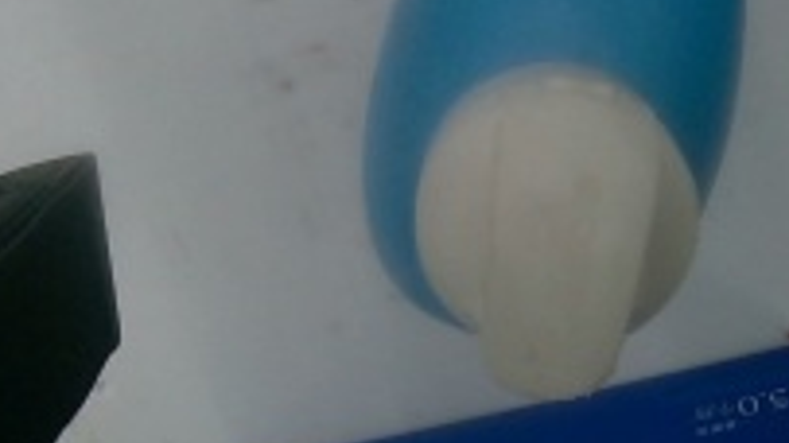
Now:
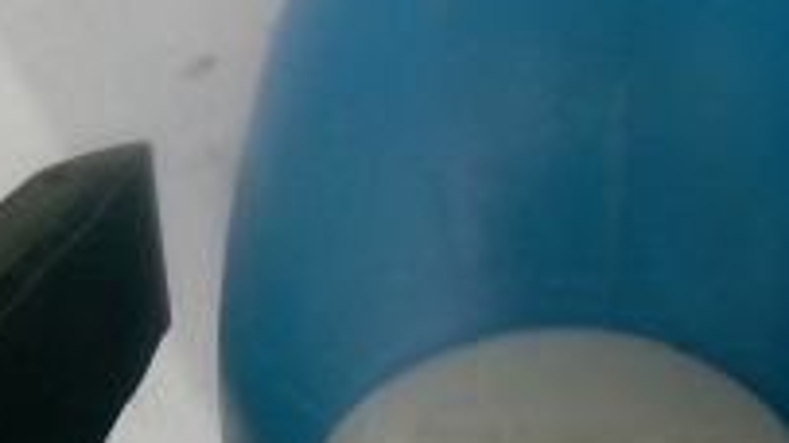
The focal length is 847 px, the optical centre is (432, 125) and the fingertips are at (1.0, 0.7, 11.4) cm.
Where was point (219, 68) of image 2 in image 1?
out of view
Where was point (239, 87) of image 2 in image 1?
[297, 14]
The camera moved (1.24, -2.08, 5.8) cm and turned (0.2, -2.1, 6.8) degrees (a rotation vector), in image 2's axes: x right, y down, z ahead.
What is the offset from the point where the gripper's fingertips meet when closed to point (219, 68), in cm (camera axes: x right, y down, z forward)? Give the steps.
In image 1: out of view, so can't triangulate
Depth by eye: about 22.6 cm
Right of the camera = (x - centre x) * depth / focal length = (219 - 432) * 22.6 / 847 = -5.7 cm
Down from the camera = (y - centre y) * depth / focal length = (68 - 125) * 22.6 / 847 = -1.5 cm
From the fingertips = (right, down, depth) - fingertips = (-5.7, -1.5, 22.6) - (1.0, 0.7, 11.4) = (-6.7, -2.2, 11.2) cm
Between the fingers? no
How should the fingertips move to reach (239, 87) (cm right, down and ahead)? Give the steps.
In image 1: (297, 14)
Lens distortion: small
Corrected for the turn = (297, 14) rotated by (-0.2, 2.1, -6.8) degrees = (317, 32)
Disparity in x = 317 - 239 = 78 px
Pixels from centre = 317 - 432 = -115 px
Depth = (focal length * move right - pixels from centre * move ahead) / disparity = (847 * 1.24 - (-115) * 5.8) / 78 = (1050.28 - (-667)) / 78 = 1717.28 / 78 = 22.0 cm
Right of the camera = (x - centre x) * depth / focal length = (239 - 432) * 22.0 / 847 = -5.0 cm
Down from the camera = (y - centre y) * depth / focal length = (87 - 125) * 22.0 / 847 = -1.0 cm
From the fingertips = (right, down, depth) - fingertips = (-5.0, -1.0, 22.0) - (1.0, 0.7, 11.4) = (-6.0, -1.7, 10.6) cm
Between the fingers? no
